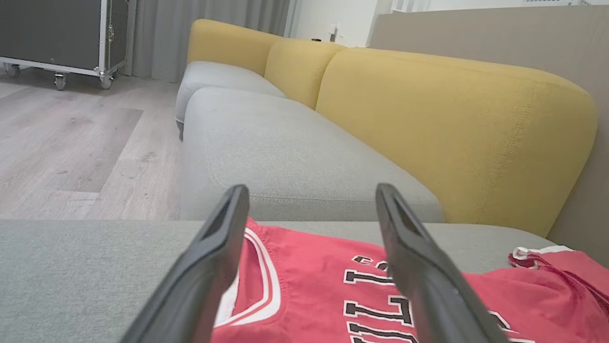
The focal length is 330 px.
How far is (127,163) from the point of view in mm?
1317

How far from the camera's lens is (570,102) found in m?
0.697

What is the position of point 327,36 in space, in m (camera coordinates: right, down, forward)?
(0.168, -0.983, 2.348)

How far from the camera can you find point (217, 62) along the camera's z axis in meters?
2.525

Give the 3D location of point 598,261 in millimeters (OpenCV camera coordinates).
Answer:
(715, 220, 753)

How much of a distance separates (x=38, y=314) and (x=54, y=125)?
1.661 m

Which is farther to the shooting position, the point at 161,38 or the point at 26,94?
the point at 161,38

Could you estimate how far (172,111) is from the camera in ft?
7.237

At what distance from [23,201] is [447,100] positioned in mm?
1232

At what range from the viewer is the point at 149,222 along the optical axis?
0.357 metres

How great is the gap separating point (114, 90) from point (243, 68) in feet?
3.121

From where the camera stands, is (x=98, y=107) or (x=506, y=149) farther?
(x=98, y=107)

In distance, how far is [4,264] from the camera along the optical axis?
254mm

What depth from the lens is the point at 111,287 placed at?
0.254m

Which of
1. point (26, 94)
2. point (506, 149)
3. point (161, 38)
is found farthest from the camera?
point (161, 38)

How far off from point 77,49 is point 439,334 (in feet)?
8.391

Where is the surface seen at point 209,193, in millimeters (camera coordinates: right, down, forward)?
(-171, 39, 593)

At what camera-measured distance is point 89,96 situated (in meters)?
2.107

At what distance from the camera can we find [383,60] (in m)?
1.187

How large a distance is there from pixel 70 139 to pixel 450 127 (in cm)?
151.7

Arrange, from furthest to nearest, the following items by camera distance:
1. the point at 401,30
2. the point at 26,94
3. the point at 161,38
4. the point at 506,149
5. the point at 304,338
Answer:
the point at 161,38
the point at 26,94
the point at 401,30
the point at 506,149
the point at 304,338

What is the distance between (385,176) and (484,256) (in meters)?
0.329

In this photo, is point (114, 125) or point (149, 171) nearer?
point (149, 171)
